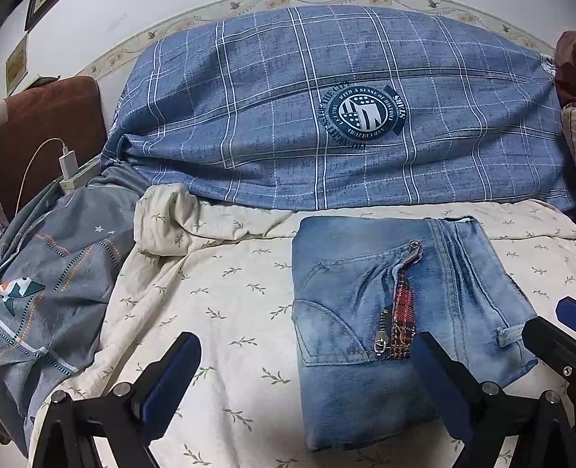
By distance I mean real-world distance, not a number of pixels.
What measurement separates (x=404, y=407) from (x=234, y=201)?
389mm

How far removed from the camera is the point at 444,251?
20.4cm

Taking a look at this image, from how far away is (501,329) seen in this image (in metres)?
0.12

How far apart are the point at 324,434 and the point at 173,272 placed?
0.27 metres

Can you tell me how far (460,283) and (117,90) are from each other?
107.9 centimetres

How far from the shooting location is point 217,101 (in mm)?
444

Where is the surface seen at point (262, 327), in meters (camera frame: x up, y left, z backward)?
(-0.090, 0.026, -0.237)

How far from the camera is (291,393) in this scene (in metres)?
0.17

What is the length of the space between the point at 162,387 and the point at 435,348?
104 mm

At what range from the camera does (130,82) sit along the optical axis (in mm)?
429

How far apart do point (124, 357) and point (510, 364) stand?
35.0cm

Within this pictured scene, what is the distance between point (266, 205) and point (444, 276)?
30.3 cm

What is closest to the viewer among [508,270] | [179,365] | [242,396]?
[179,365]

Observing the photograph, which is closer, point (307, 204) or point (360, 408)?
point (360, 408)

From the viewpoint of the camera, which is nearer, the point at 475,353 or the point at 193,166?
the point at 475,353

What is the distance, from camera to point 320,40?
38.6cm

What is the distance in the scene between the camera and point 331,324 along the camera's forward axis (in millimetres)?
180

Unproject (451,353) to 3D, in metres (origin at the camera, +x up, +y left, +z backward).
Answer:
(-0.075, -0.106, -0.129)

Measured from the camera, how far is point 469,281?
0.583ft

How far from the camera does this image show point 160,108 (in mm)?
421

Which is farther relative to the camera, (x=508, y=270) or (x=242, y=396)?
(x=508, y=270)

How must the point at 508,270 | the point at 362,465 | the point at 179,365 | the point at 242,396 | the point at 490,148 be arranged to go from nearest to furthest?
1. the point at 179,365
2. the point at 362,465
3. the point at 242,396
4. the point at 508,270
5. the point at 490,148

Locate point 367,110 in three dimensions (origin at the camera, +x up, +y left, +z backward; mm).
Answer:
(217, -132, -396)
